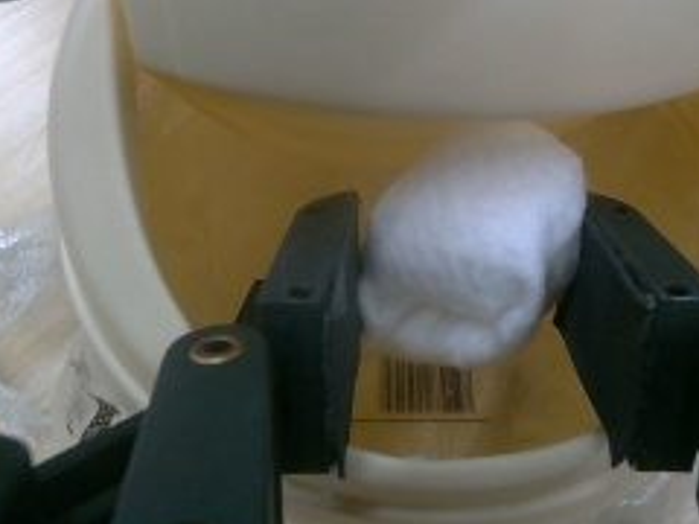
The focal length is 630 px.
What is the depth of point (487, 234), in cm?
8.8
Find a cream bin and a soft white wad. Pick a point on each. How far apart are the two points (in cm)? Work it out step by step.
Cream bin: at (83, 187), depth ~ 8.7 cm
Soft white wad: at (476, 248), depth ~ 8.8 cm
Difference in the image plane ~ 5.5 cm
Depth difference = 8.8 - 8.7 = 0.1 cm
Distance = sqrt(difference in the image plane**2 + depth difference**2) = sqrt(5.5**2 + 0.1**2) = 5.5 cm
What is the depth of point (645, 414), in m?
0.076
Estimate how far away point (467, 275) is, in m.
0.088
